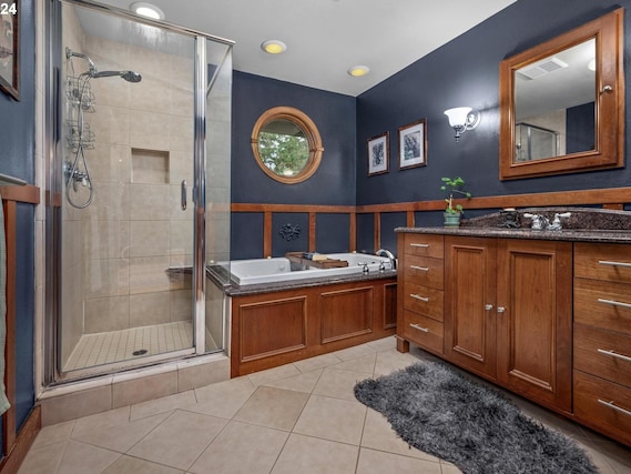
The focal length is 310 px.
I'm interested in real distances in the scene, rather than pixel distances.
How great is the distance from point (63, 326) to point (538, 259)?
2.62 meters

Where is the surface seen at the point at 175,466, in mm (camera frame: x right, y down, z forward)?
(-581, 958, 1303)

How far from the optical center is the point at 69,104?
191 cm

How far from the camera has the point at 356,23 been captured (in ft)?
8.01

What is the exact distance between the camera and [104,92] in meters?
2.27

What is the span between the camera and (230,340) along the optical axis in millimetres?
2029

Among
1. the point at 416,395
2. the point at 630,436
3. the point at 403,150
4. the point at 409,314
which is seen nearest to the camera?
the point at 630,436

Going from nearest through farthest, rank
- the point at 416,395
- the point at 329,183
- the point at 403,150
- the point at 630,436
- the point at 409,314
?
1. the point at 630,436
2. the point at 416,395
3. the point at 409,314
4. the point at 403,150
5. the point at 329,183

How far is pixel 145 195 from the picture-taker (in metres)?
2.51

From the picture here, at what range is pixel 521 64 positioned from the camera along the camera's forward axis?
6.91ft

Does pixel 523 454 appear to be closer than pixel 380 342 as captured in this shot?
Yes

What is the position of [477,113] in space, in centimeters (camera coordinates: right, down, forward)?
(128, -97, 243)

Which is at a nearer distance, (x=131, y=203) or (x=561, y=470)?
(x=561, y=470)

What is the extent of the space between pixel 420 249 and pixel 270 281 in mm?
1091

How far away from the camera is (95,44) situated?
211 cm

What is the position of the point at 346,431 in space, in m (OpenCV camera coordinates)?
(0.15, 0.95, 1.52)

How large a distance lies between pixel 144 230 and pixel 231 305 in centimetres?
106

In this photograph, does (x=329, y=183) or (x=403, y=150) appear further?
(x=329, y=183)

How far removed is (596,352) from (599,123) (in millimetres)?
1282

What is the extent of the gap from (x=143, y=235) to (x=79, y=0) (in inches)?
59.4

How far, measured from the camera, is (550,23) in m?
1.96

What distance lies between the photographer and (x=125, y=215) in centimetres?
239

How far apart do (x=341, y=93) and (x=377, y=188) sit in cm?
126
